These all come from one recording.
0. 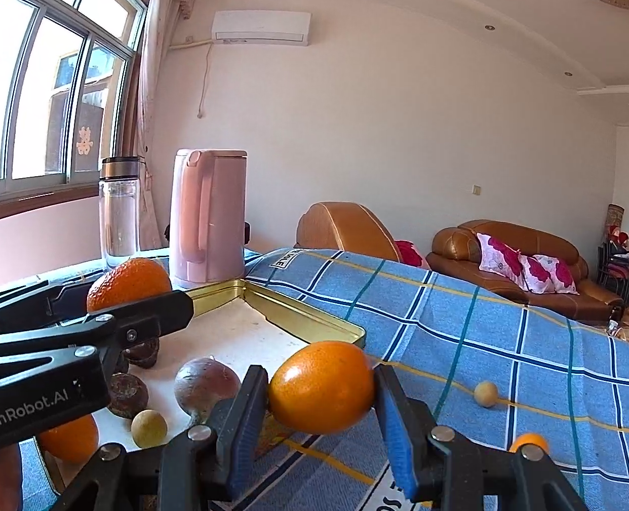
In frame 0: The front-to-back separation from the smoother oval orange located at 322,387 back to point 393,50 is 2175 mm.
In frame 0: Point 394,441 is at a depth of 76 mm.
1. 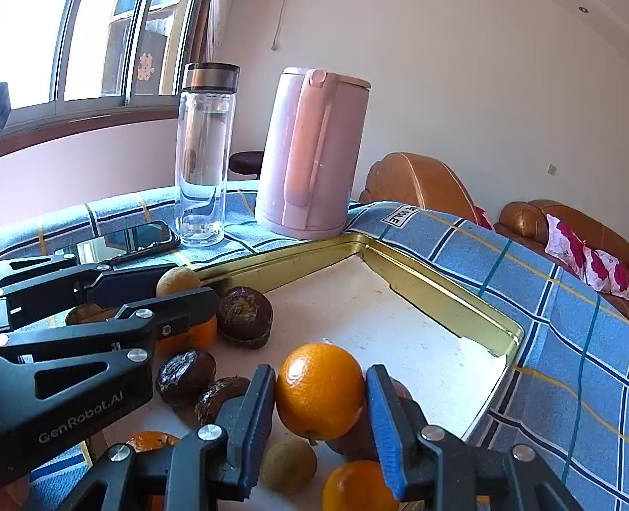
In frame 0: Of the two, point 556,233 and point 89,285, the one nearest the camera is point 89,285.
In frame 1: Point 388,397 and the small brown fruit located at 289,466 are 68 mm apart.
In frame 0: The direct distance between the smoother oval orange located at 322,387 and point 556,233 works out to 3849 mm.
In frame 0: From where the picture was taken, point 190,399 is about 186 mm away.
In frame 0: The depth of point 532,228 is 2735 mm.
